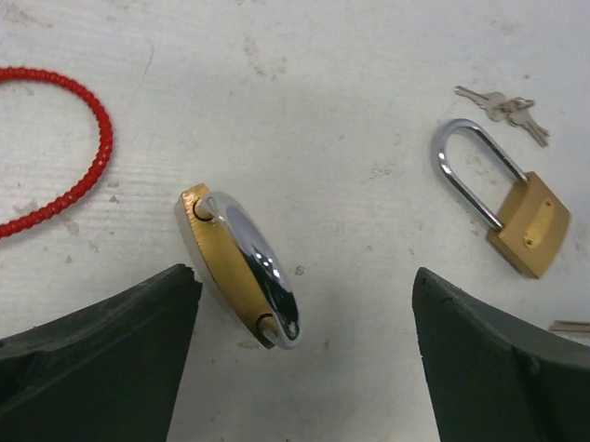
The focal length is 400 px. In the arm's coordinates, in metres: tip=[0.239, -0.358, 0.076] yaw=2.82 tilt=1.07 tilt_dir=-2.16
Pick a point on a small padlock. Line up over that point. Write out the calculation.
Small padlock: at (240, 270)
Going straight down, the gripper lands at: (255, 274)
Error right in the image ≈ -0.020 m
Error up in the image ≈ 0.001 m
Image right, in the arm's axes = (cos(yaw), sin(yaw)) = (cos(2.82), sin(2.82)) = (-0.949, 0.316)
Image up, in the arm's axes = (-sin(yaw), cos(yaw)) = (-0.316, -0.949)
Move = error right · image right + error up · image up = -0.020 · (-0.949, 0.316) + 0.001 · (-0.316, -0.949) = (0.019, -0.007) m
Goal = tip + move = (0.239, -0.358) + (0.019, -0.007) = (0.258, -0.365) m
Length of the move = √(0.019² + (-0.007)²) = 0.02025 m
Lined up already (within 0.02 m)? 0.02025 ≥ 0.02, so no
